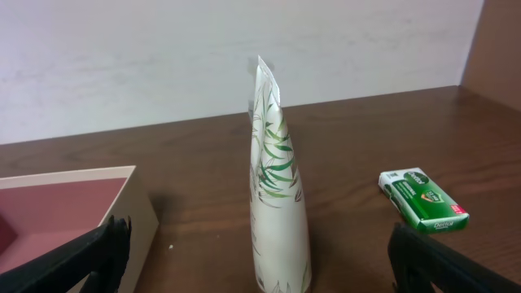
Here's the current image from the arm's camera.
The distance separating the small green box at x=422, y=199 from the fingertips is 27 centimetres.
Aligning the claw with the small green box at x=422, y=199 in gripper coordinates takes 18 centimetres to the right and 10 centimetres down.
